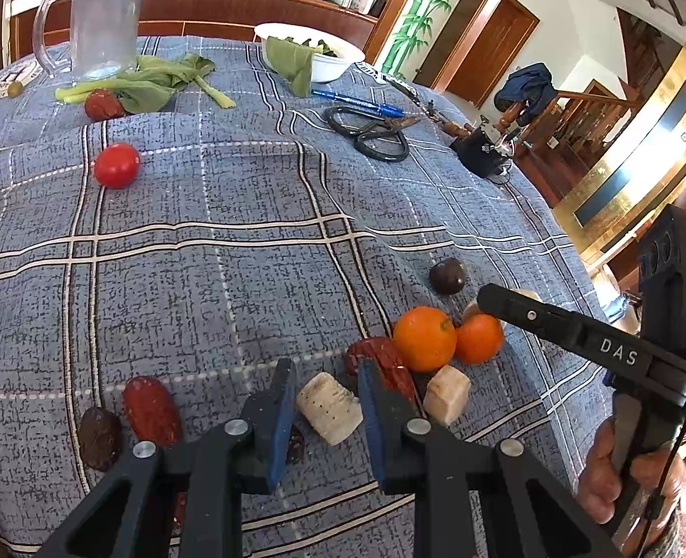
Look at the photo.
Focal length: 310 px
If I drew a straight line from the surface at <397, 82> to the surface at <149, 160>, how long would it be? 0.460 meters
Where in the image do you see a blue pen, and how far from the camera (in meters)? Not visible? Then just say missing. <368, 106>, 0.334 meters
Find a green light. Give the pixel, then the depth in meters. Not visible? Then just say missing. missing
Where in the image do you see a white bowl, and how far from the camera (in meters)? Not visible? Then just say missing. <314, 53>, 0.280 meters
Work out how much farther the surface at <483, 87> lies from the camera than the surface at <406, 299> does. 3.494 meters
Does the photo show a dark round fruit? yes
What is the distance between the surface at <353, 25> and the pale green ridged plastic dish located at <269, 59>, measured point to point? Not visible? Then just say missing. missing
